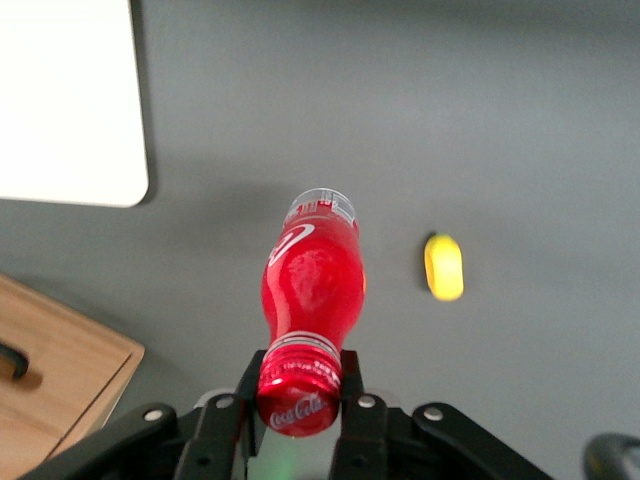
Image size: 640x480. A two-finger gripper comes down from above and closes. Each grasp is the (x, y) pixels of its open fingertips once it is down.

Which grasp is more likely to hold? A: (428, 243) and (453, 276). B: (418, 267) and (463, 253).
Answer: B

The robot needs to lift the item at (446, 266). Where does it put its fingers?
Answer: [[417, 267], [464, 261]]

